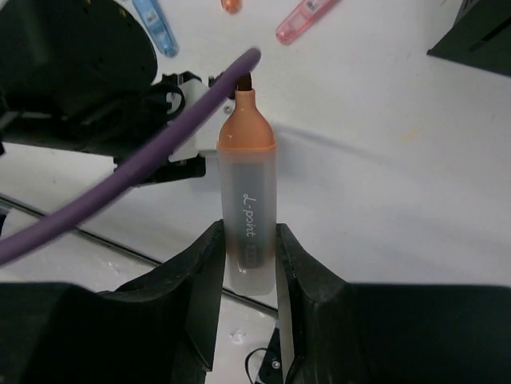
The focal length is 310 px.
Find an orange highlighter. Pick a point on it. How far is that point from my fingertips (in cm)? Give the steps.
Where the fingertips would meet: at (250, 230), depth ≈ 14.9 cm
Orange highlighter: at (247, 144), depth ≈ 11.5 cm
Ahead = object depth − fingertip depth = 11.5 − 14.9 = -3.4 cm
Right of the fingertips ≈ 0.1 cm
Down from the fingertips ≈ -3.6 cm
Straight-line distance = √(ahead² + right² + down²) = √((-3.4)² + 0.1² + (-3.6)²) = 5.0 cm
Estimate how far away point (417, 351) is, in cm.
3.0
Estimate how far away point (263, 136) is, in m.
0.116
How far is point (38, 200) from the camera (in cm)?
43.8
